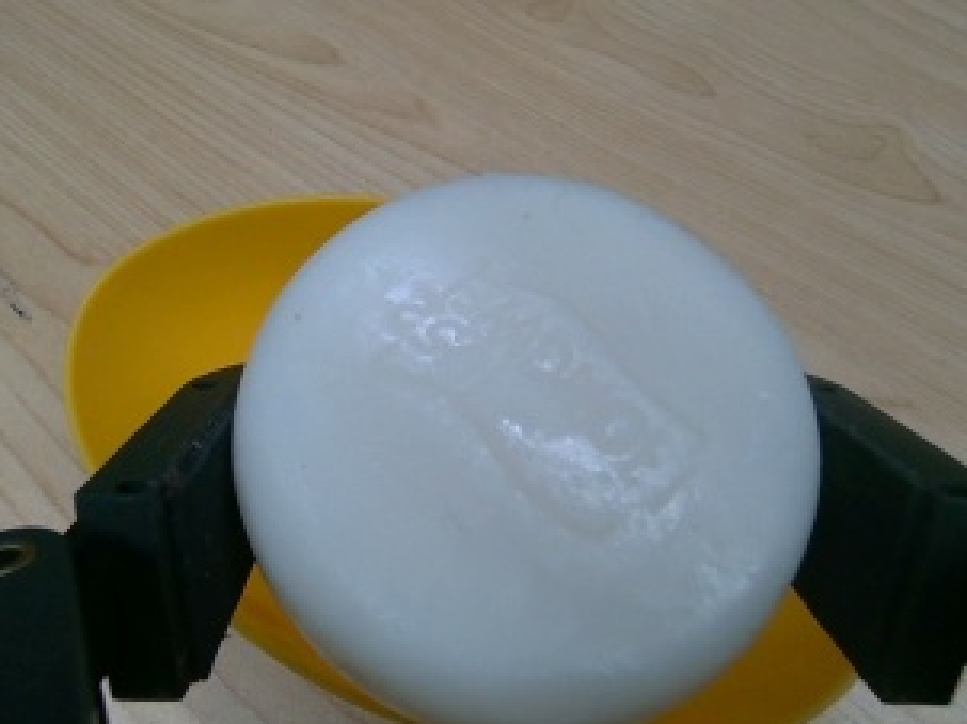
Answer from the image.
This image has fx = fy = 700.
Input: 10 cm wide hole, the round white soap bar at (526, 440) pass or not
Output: Yes
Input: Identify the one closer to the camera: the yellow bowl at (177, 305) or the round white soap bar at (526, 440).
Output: Of the yellow bowl at (177, 305) and the round white soap bar at (526, 440), the lower depth value goes to the round white soap bar.
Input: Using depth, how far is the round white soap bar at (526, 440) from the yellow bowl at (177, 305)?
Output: The direct distance between the round white soap bar at (526, 440) and the yellow bowl at (177, 305) works out to 3.2 in.
